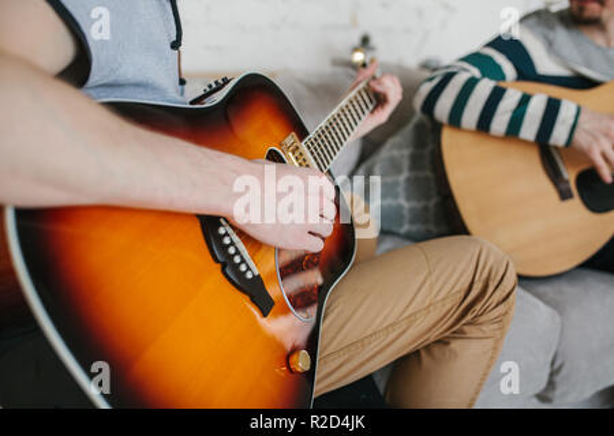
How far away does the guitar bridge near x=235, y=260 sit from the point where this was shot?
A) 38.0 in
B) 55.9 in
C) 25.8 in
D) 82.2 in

C

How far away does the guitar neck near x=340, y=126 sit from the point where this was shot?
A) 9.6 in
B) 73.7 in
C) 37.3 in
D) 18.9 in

C

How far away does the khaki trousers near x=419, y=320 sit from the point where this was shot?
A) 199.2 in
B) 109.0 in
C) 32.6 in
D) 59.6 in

C

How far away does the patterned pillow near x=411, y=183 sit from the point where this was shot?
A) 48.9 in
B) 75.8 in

A

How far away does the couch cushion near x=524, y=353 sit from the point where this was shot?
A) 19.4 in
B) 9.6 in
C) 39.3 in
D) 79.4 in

C

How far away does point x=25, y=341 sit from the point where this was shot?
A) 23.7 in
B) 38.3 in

A

